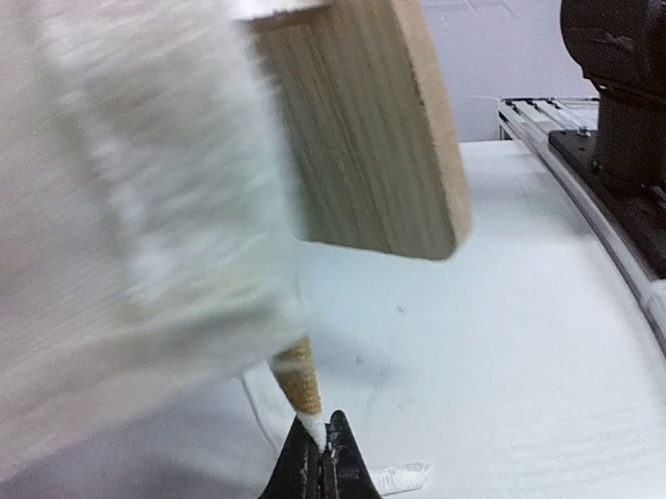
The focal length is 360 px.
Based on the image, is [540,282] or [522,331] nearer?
[522,331]

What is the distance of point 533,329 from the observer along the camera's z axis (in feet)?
0.469

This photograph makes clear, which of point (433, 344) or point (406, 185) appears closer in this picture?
point (406, 185)

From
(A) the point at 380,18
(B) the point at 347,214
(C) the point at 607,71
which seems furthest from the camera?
(C) the point at 607,71

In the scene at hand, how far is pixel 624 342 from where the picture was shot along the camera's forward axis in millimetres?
119

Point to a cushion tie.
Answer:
(297, 379)

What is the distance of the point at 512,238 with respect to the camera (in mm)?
198

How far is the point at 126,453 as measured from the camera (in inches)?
5.08

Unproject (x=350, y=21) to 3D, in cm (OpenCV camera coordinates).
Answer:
(0.6, -5.1, 7.0)

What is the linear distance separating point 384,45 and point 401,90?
0.43 inches

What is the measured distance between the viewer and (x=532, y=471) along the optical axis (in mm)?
92

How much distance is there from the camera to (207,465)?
0.400ft

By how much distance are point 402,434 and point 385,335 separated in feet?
0.170

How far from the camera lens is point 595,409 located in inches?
3.98

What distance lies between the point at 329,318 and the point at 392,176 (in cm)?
10.8

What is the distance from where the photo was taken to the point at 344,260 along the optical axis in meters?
0.218

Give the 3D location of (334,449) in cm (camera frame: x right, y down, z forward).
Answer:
(0.2, 4.7, 7.2)
